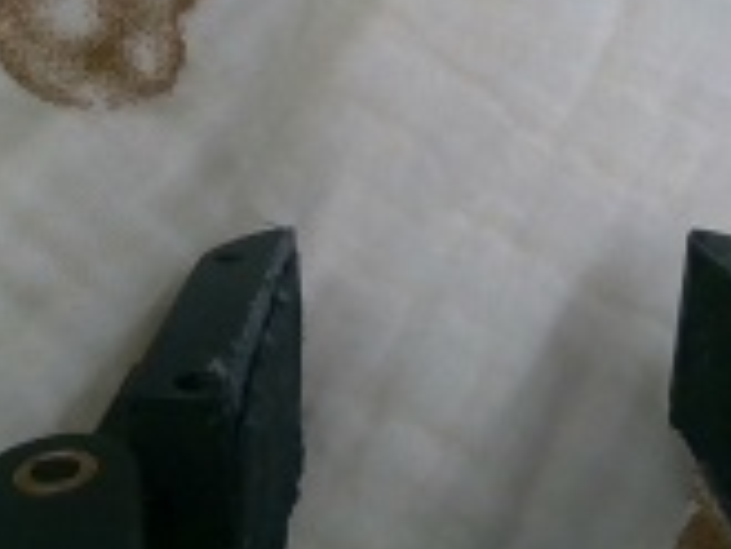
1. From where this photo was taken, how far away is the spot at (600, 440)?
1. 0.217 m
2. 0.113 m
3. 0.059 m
2. 0.113 m
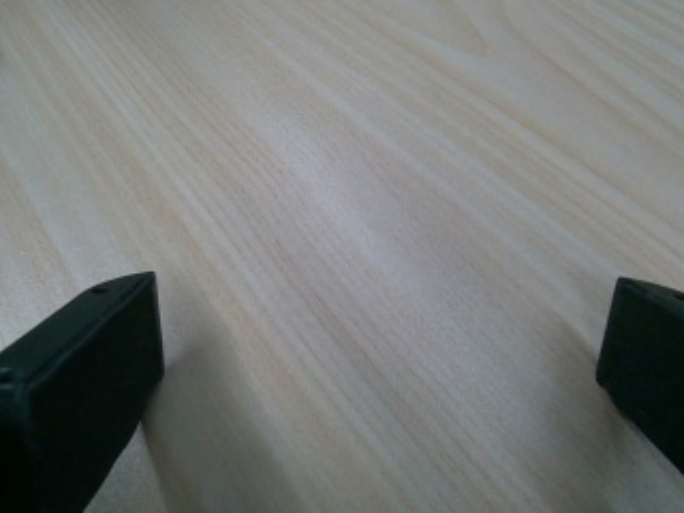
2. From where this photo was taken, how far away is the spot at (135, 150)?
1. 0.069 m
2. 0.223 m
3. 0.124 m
3. 0.124 m
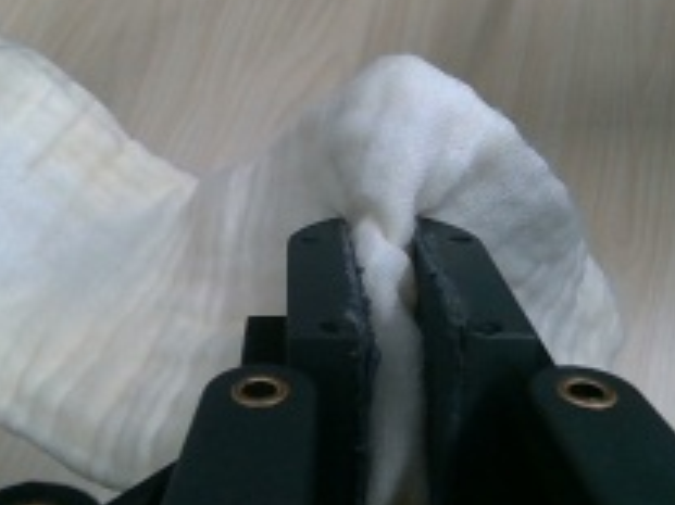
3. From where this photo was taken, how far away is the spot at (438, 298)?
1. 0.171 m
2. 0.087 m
2. 0.087 m
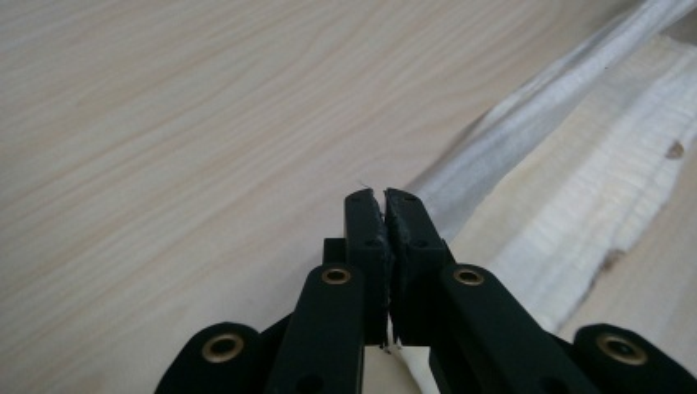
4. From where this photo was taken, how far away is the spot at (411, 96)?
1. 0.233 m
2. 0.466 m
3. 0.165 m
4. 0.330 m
1. 0.233 m
